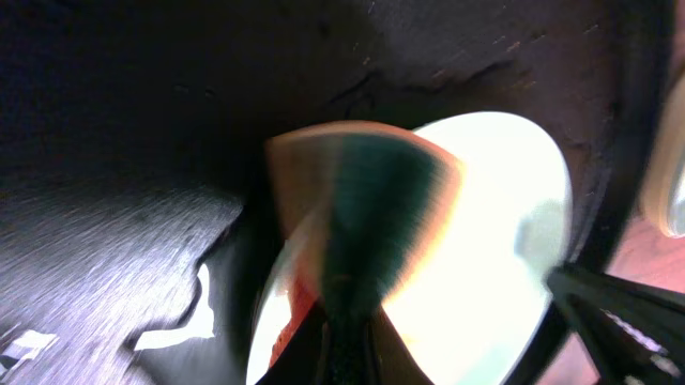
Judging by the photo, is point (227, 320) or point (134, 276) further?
point (227, 320)

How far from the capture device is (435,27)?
0.13 metres

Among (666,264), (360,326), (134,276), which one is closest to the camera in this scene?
(360,326)

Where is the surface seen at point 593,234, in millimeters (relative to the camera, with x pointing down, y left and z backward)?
(32, -188, -261)

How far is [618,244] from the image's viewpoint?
0.26m

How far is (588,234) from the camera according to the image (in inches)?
10.28

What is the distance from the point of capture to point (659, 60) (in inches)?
8.32

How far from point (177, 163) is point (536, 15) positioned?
0.548 feet

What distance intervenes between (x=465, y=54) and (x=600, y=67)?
0.12m

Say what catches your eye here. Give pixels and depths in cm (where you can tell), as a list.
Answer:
- sponge (374, 203)
- plate (503, 235): 18.8 cm

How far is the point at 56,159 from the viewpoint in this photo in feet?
0.28

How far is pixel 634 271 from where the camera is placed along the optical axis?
0.36 metres

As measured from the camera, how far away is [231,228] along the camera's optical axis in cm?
11.5

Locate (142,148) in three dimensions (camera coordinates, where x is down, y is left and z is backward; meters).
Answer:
(-0.012, 0.055, -0.094)

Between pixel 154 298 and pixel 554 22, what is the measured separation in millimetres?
208

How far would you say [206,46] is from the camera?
0.09 m

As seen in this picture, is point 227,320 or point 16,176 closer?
point 16,176

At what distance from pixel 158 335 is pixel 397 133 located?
10.8 centimetres
